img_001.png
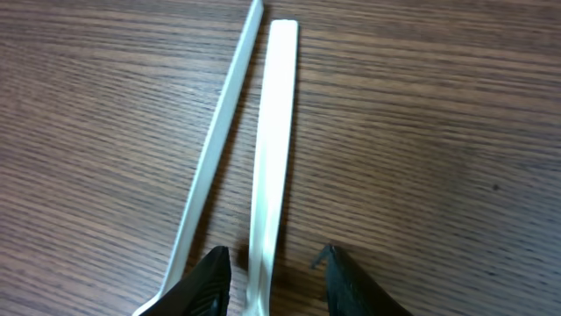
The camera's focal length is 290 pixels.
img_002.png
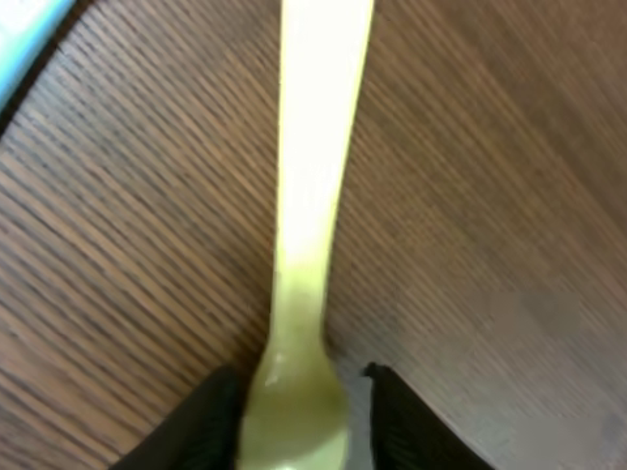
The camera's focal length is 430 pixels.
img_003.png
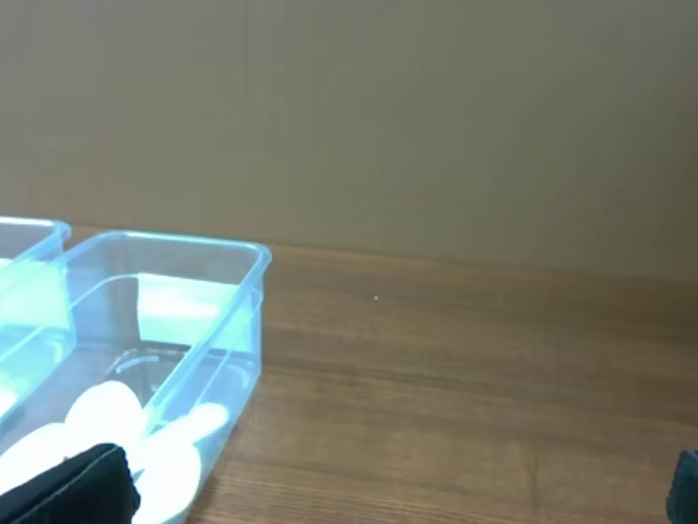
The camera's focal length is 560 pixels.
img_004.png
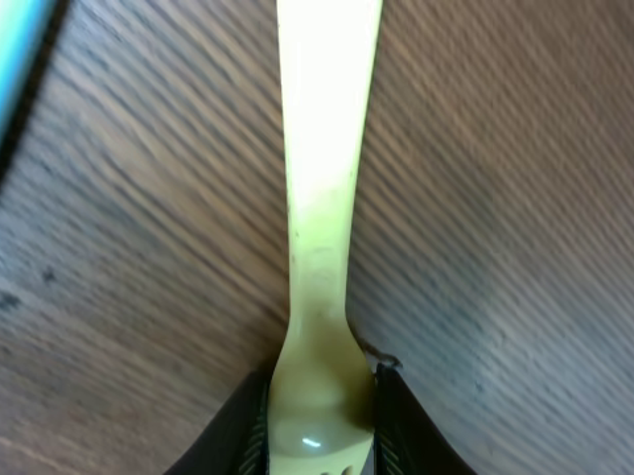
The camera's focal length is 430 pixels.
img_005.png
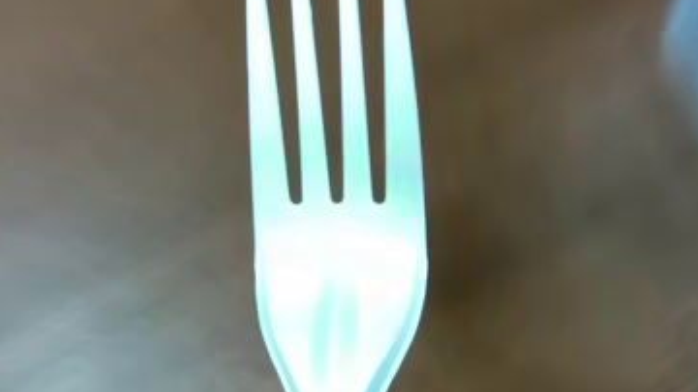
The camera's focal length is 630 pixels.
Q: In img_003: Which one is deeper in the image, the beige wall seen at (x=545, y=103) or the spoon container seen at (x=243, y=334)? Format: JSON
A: {"result": "beige wall"}
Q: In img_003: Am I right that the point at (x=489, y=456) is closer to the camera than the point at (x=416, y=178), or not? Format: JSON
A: {"result": true}
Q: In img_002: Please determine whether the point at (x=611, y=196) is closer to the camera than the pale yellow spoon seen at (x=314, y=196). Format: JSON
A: {"result": false}
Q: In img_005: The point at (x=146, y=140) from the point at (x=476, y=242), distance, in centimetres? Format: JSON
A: {"result_cm": 7.9}
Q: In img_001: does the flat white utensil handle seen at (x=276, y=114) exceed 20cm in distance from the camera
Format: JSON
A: {"result": false}
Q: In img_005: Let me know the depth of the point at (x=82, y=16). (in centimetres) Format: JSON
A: {"result_cm": 15.4}
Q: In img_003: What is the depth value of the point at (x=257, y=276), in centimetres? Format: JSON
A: {"result_cm": 37.3}
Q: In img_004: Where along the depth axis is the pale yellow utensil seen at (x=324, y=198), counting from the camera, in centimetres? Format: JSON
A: {"result_cm": 8.6}
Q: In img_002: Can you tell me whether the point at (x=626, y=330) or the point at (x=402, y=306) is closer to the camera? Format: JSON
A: {"result": "point at (x=402, y=306)"}
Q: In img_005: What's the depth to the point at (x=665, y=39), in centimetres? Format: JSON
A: {"result_cm": 14.4}
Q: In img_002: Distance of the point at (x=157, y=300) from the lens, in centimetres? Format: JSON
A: {"result_cm": 9.2}
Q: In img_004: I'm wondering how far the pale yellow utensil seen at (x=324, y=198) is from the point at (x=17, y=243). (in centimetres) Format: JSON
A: {"result_cm": 5.9}
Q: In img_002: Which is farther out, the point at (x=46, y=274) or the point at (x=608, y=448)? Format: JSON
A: {"result": "point at (x=608, y=448)"}
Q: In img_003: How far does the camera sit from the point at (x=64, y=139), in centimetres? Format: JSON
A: {"result_cm": 65.4}
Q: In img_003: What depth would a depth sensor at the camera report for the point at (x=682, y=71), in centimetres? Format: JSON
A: {"result_cm": 50.5}
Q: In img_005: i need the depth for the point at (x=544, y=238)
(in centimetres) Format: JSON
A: {"result_cm": 13.9}
